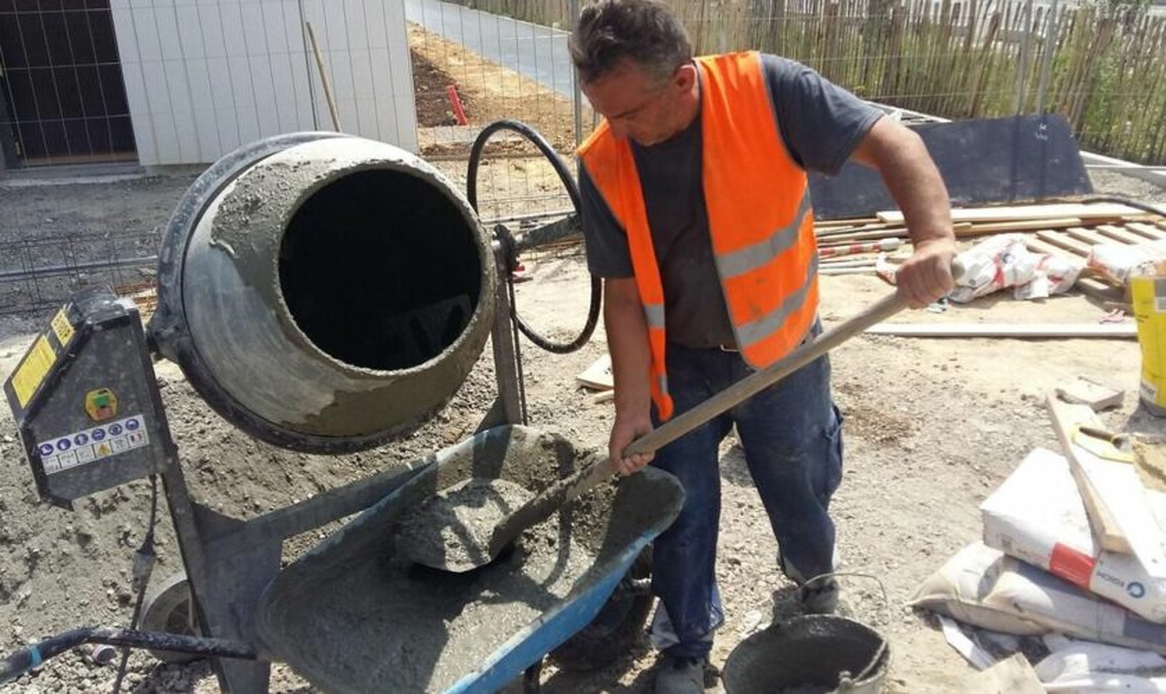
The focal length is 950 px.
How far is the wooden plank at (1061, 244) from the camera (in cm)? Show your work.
Edges: (1039, 231), (1088, 254)
Actual size ≈ 36.4 cm
Size in pixels = √((1088 − 1039)² + (254 − 231)²) = 54 px
Depth = focal length × actual size ÷ size in pixels = 950 × 36.4 ÷ 54 = 640.4 cm
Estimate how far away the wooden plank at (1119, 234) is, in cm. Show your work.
Edges: (1096, 226), (1143, 241)
Actual size ≈ 33.1 cm
Size in pixels = √((1143 − 1096)² + (241 − 226)²) = 49 px
Depth = focal length × actual size ÷ size in pixels = 950 × 33.1 ÷ 49 = 641.7 cm
